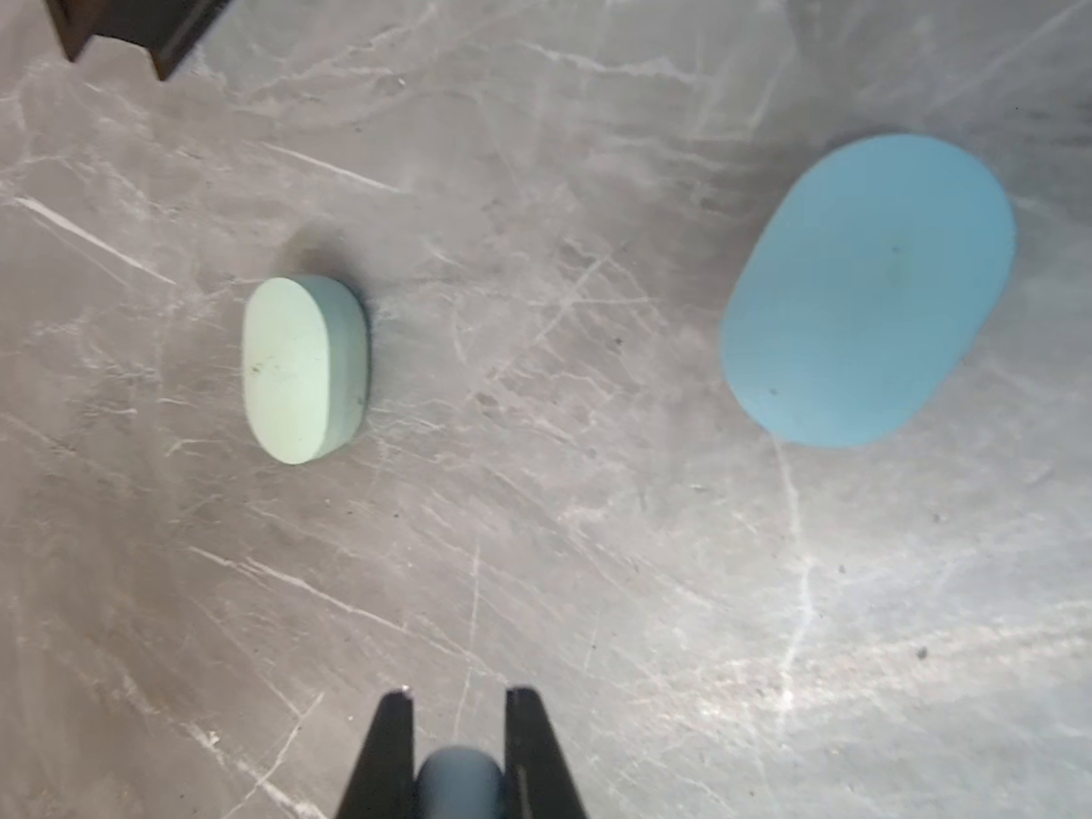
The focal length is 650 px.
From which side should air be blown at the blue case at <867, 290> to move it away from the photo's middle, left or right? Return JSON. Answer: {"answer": "left"}
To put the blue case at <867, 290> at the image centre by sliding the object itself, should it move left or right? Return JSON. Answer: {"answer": "left"}
